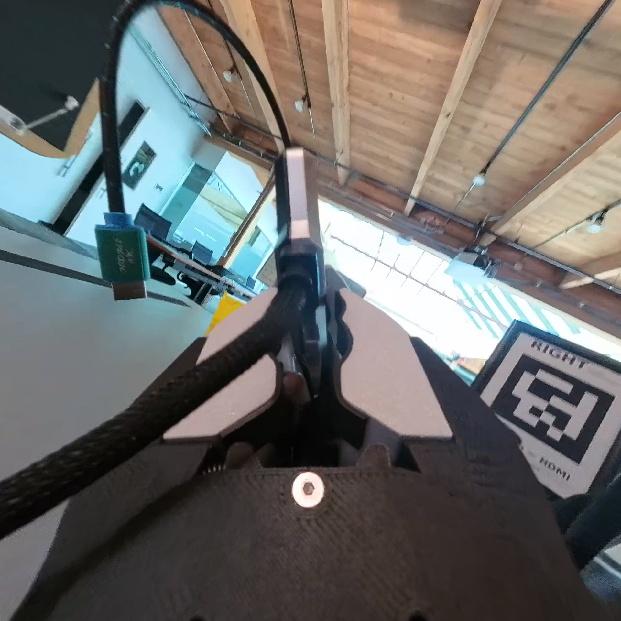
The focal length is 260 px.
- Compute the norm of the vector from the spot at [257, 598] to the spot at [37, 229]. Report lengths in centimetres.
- 510.4 centimetres
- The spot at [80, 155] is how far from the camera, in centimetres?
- 378.1 centimetres
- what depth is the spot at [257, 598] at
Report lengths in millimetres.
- 38 millimetres
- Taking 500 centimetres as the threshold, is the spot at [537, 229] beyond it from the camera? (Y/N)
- N
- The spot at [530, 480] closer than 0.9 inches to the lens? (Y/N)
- N
